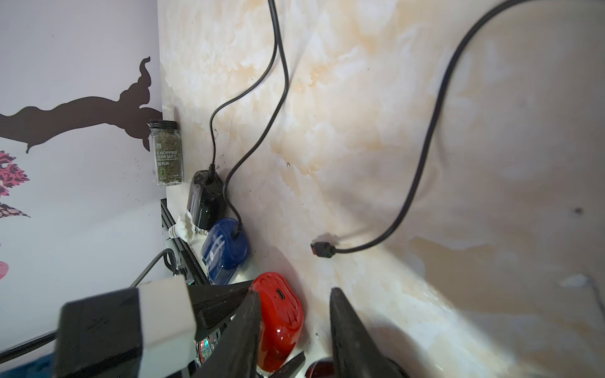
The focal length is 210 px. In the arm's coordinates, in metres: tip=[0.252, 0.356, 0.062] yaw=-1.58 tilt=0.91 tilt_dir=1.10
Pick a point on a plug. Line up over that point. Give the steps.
Plug: at (322, 249)
Spot straight below the gripper: (361, 265)
Offset right in the image ≈ -0.026 m
Offset up in the image ≈ 0.002 m
Image right, in the arm's axes = (cos(yaw), sin(yaw)) = (cos(-1.58), sin(-1.58)) = (-0.009, -1.000)
Image up, in the arm's axes = (-sin(yaw), cos(yaw)) = (1.000, -0.009)
Move = offset right × image right + offset up × image up = -0.026 × (-0.009, -1.000) + 0.002 × (1.000, -0.009) = (0.002, 0.026) m
Goal = tip + move = (0.252, 0.356) + (0.002, 0.026) = (0.254, 0.382) m
Length of the move = √(0.002² + 0.026²) = 0.026 m
Lined up before moving (within 0.02 m)? 0.026 ≥ 0.02, so no
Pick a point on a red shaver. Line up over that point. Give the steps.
Red shaver: at (281, 314)
Spot straight below the gripper: (361, 265)
Offset right in the image ≈ -0.051 m
Offset up in the image ≈ -0.047 m
Image right, in the arm's axes = (cos(yaw), sin(yaw)) = (cos(-1.58), sin(-1.58)) = (-0.009, -1.000)
Image up, in the arm's axes = (-sin(yaw), cos(yaw)) = (1.000, -0.009)
Move = offset right × image right + offset up × image up = -0.051 × (-0.009, -1.000) + (-0.047) × (1.000, -0.009) = (-0.047, 0.051) m
Goal = tip + move = (0.252, 0.356) + (-0.047, 0.051) = (0.205, 0.407) m
Length of the move = √((-0.047)² + 0.051²) = 0.069 m
Lined up before moving (within 0.02 m)? 0.069 ≥ 0.02, so no
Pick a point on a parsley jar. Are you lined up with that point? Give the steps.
Parsley jar: at (166, 153)
Spot straight below the gripper: (361, 265)
Offset right in the image ≈ -0.358 m
Offset up in the image ≈ 0.068 m
Image right, in the arm's axes = (cos(yaw), sin(yaw)) = (cos(-1.58), sin(-1.58)) = (-0.009, -1.000)
Image up, in the arm's axes = (-sin(yaw), cos(yaw)) = (1.000, -0.009)
Move = offset right × image right + offset up × image up = -0.358 × (-0.009, -1.000) + 0.068 × (1.000, -0.009) = (0.071, 0.357) m
Goal = tip + move = (0.252, 0.356) + (0.071, 0.357) = (0.323, 0.713) m
Length of the move = √(0.071² + 0.357²) = 0.364 m
Lined up (within 0.02 m)? 0.364 ≥ 0.02, so no
